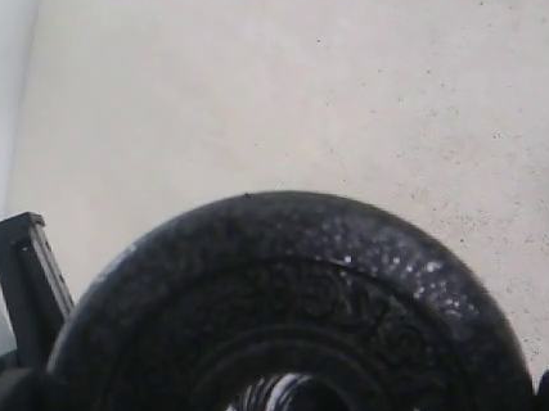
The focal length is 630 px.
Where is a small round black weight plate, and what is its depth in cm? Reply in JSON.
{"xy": [319, 290], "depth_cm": 9.4}
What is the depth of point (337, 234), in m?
0.09
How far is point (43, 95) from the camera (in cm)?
72.8
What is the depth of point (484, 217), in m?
0.28
